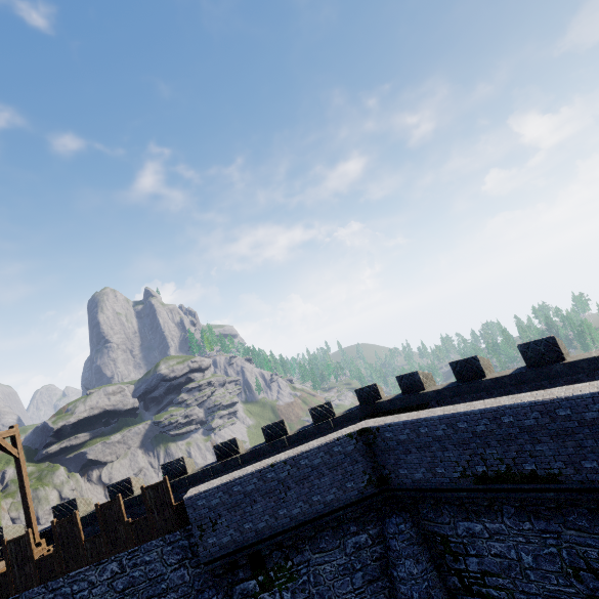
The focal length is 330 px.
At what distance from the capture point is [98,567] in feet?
44.7

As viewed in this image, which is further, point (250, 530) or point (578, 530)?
point (250, 530)

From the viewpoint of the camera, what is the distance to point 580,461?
9418 mm

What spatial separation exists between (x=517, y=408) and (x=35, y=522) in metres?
22.5

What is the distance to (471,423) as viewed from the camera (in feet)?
37.0

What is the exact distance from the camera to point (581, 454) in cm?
939

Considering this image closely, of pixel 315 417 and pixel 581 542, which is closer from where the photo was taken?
pixel 581 542

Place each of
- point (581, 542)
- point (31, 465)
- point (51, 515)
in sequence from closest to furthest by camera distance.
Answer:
point (581, 542), point (51, 515), point (31, 465)

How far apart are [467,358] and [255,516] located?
11591mm

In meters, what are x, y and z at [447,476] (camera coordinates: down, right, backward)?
(6.55, 5.44, -11.99)

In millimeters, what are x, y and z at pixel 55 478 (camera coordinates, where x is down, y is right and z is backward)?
(39866, -53726, -72040)

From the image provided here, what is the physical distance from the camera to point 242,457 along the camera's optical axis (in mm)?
17795

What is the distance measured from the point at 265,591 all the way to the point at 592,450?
43.1 ft

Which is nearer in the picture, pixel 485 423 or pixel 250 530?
pixel 485 423

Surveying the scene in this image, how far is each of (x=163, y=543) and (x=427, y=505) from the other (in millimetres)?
11119

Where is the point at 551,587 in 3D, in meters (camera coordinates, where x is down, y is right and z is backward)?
(9.39, 8.18, -10.61)

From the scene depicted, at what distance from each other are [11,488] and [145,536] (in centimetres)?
8251

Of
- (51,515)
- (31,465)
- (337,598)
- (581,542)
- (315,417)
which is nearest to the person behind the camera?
(581,542)

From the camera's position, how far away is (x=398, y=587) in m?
12.8

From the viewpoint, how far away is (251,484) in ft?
45.4

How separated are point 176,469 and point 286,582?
25.9ft

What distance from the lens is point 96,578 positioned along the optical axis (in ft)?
44.5

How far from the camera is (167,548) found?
1379cm
